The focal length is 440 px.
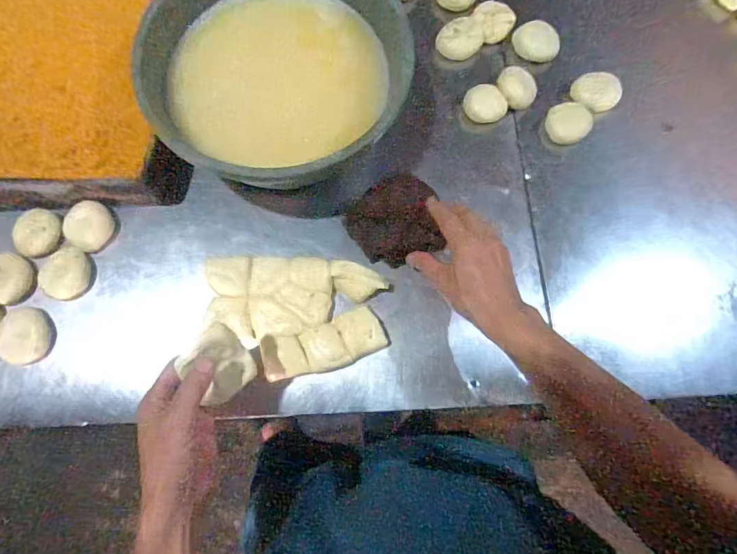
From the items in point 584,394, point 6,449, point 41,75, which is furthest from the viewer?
point 41,75

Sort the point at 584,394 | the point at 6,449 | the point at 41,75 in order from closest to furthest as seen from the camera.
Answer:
the point at 584,394 → the point at 6,449 → the point at 41,75

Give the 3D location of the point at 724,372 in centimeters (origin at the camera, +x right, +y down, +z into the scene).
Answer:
(39.6, 10.7, 54.0)

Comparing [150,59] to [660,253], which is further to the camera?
[660,253]

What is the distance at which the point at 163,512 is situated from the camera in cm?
33.0

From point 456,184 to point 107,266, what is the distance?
1.456 feet

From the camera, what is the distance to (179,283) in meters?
0.509

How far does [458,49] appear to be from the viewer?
1.934 ft

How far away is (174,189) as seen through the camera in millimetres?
500

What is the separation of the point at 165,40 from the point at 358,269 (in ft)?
1.100

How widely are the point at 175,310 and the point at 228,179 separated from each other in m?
0.168

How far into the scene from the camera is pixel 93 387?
1.557 ft

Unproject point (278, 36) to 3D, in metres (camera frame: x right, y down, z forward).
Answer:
(-0.113, -0.297, 0.526)

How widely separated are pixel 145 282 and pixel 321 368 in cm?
23.9

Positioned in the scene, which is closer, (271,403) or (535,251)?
(271,403)

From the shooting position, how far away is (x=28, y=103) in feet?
1.666

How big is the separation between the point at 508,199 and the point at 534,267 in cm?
9.0

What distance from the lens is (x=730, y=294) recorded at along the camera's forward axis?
55.8 cm

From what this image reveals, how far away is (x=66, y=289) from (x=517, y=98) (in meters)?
0.603

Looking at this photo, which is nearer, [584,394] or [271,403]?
[584,394]

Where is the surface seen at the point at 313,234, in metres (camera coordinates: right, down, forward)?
(-0.069, -0.052, 0.527)

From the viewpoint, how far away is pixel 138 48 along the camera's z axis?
16.98 inches

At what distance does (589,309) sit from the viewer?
1.772 ft
